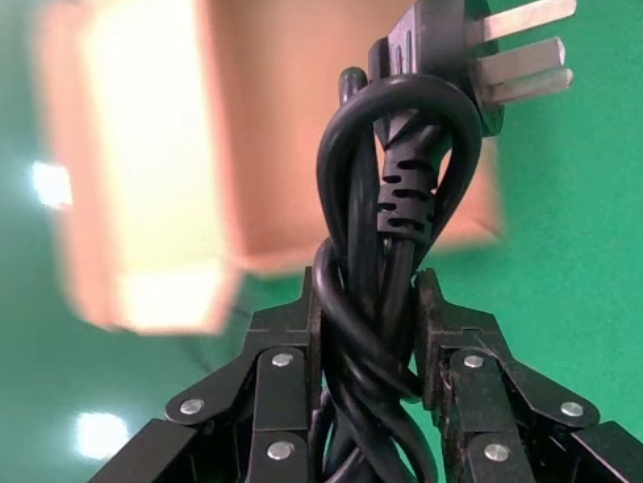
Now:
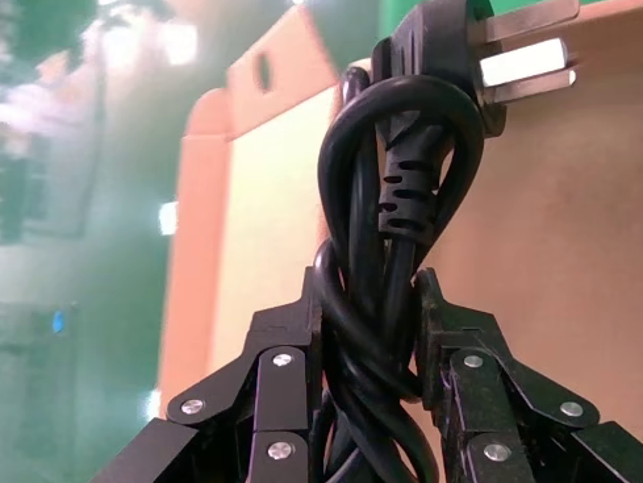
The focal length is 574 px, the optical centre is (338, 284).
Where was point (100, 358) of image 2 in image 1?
out of view
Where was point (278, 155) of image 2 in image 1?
[136, 30]
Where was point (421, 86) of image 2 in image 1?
moved
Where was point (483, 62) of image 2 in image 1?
moved
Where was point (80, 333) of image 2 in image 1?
out of view
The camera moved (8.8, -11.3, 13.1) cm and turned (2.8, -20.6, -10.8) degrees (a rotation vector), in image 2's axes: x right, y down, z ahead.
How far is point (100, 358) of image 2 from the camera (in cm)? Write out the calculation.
Match in image 1: out of view, so can't triangulate
Estimated depth: about 52.7 cm
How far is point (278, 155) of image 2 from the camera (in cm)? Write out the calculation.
Match in image 1: (136, 30)
Lens distortion: small
Without the rotation = (136, 30) rotated by (-2.8, 20.6, 10.8) degrees = (395, 61)
Disparity in x = 395 - 278 = 117 px
Pixels from centre = 395 - 338 = 57 px
Depth = (focal length * move right - pixels from centre * move ahead) / disparity = (574 * 8.8 - 57 * 13.1) / 117 = (5051.2 - 746.7) / 117 = 4304.5 / 117 = 36.8 cm
